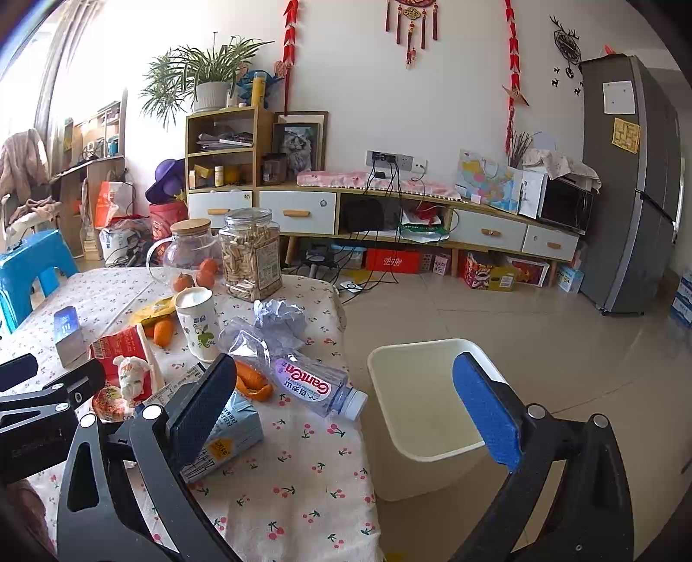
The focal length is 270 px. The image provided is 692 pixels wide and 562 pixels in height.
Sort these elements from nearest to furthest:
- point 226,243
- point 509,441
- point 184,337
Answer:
point 509,441
point 184,337
point 226,243

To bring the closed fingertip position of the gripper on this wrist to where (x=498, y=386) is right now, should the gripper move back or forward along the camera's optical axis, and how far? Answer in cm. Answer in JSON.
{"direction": "back", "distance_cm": 5.1}

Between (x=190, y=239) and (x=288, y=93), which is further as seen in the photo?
(x=288, y=93)

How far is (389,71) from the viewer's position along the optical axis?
1.11 m

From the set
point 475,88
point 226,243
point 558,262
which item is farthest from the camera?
point 558,262

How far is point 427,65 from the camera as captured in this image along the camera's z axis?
1082 mm

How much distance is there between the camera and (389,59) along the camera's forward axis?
107.9 centimetres

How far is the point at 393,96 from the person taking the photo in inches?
46.44

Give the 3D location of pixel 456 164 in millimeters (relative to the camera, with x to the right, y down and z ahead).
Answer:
(627, -678, 1328)

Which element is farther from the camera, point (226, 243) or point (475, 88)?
point (475, 88)

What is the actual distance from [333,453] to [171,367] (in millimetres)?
235

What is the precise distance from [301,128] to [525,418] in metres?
1.50

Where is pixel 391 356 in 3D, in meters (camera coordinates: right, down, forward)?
(0.078, 0.128, 0.445)

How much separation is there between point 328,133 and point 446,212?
75.2 cm

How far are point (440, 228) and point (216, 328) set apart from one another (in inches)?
45.44

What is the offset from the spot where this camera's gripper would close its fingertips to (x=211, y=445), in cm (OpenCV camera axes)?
(-11.1, 9.6, 3.8)

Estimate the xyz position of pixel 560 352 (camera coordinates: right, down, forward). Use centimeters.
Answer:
(87.6, 28.6, 80.4)

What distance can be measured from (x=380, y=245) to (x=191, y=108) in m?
1.31

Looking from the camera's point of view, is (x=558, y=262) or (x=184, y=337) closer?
(x=184, y=337)

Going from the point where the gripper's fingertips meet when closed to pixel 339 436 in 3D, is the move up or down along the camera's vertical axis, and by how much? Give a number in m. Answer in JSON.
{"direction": "down", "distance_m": 0.120}

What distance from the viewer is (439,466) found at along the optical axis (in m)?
0.27

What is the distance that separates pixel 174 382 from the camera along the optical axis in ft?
0.71

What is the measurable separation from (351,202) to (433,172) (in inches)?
21.42

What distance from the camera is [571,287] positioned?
130.4 centimetres

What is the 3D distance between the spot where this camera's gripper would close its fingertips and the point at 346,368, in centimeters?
21.8

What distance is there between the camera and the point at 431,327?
0.96 meters

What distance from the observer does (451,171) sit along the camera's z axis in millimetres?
1348
